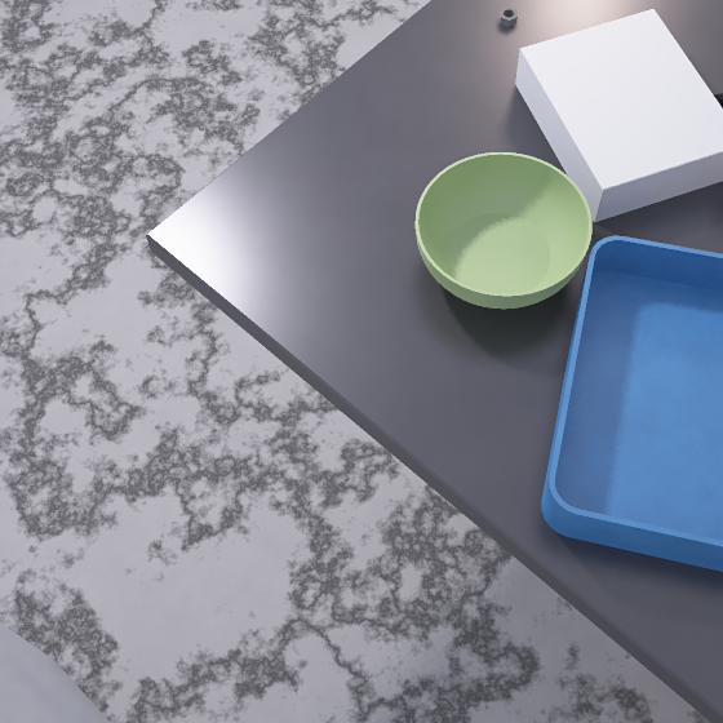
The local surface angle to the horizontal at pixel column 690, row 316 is 0°.
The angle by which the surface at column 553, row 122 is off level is 90°.
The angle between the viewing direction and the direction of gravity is 28°.
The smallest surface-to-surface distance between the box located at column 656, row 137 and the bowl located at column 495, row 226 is 20mm.
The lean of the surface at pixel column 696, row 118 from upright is 90°.
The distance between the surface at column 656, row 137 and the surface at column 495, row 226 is 151mm.
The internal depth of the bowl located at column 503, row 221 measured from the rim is 47mm.
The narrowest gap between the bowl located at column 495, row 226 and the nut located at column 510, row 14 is 198mm.
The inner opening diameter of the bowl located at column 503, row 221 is 134mm.
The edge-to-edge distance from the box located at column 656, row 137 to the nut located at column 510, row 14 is 69mm.
